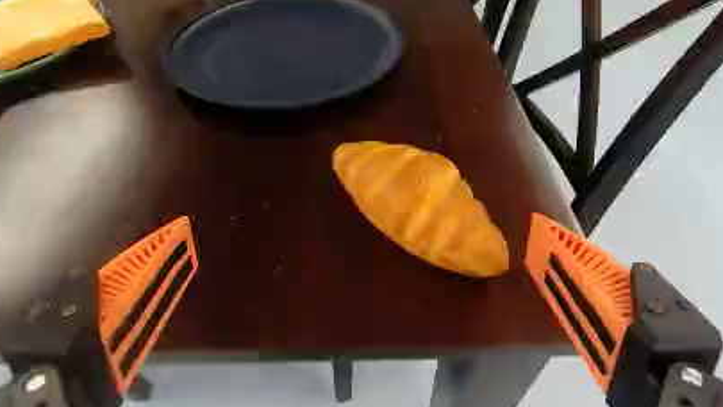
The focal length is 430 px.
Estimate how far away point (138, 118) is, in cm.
39.0
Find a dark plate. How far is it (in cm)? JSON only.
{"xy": [282, 50], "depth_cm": 47.1}
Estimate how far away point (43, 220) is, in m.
0.30
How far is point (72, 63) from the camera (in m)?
0.46
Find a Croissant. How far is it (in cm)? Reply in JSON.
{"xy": [409, 190], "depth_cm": 26.8}
